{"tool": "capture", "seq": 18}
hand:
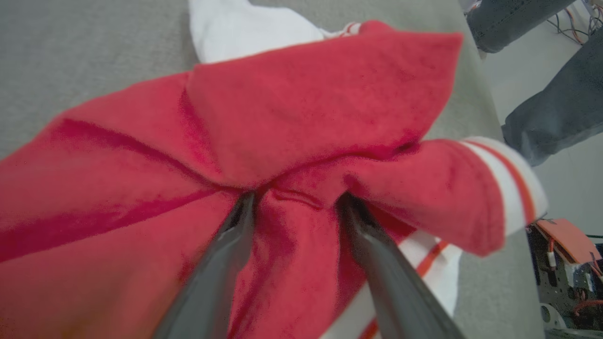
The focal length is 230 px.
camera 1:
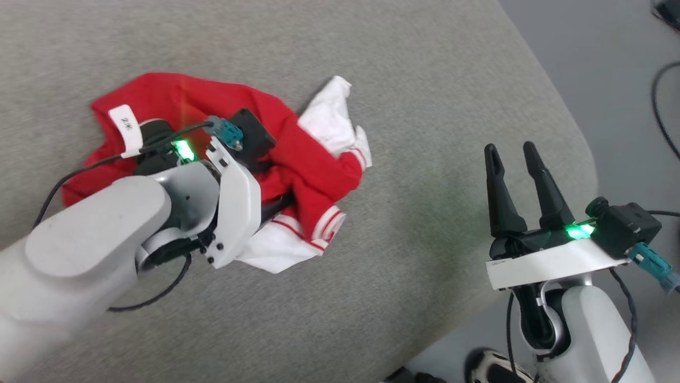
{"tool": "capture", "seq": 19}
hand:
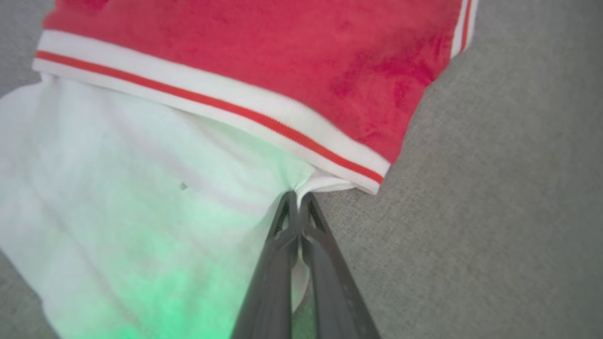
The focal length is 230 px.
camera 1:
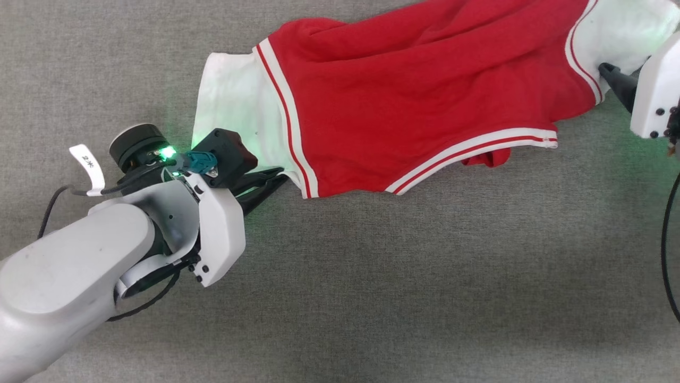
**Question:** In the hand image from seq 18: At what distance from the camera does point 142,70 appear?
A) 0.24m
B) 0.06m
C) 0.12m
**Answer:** C) 0.12m

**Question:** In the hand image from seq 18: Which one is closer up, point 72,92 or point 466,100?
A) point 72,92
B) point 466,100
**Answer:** A) point 72,92

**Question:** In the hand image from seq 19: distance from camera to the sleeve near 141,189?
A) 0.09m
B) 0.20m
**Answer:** A) 0.09m

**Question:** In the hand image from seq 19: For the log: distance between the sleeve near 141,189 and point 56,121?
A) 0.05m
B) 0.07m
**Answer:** A) 0.05m

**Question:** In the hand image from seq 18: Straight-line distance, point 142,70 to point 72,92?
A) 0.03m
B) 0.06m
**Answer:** A) 0.03m

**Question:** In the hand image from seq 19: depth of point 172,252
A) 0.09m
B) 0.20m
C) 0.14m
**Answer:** A) 0.09m

